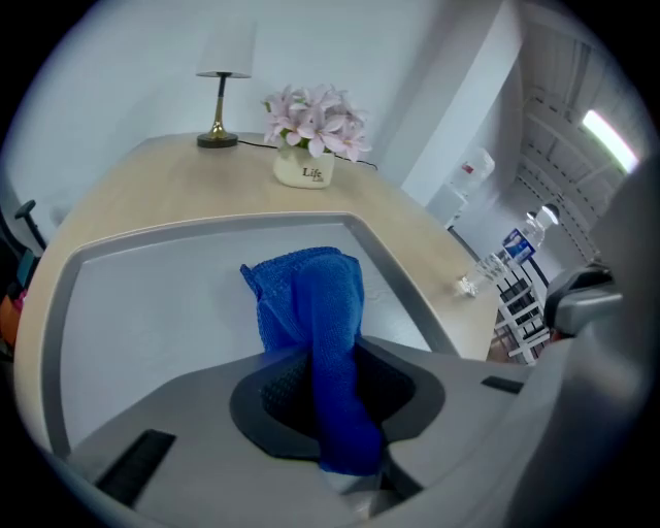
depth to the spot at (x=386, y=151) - 35.7 in
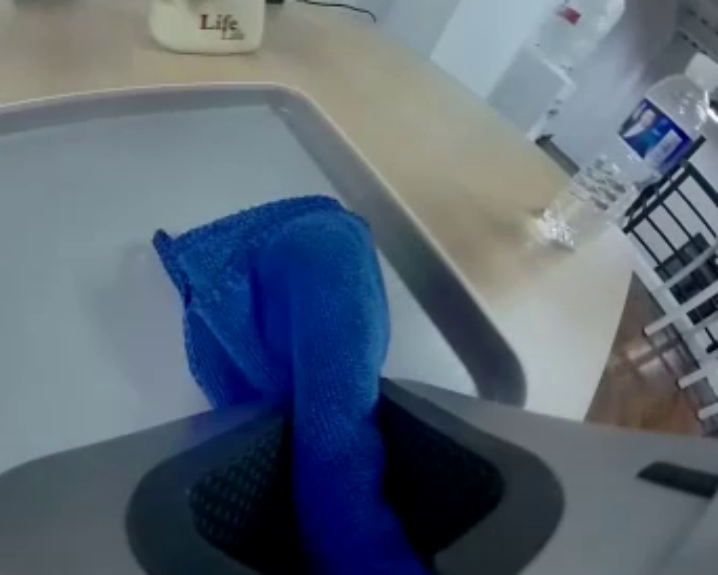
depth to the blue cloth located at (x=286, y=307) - 4.0 in
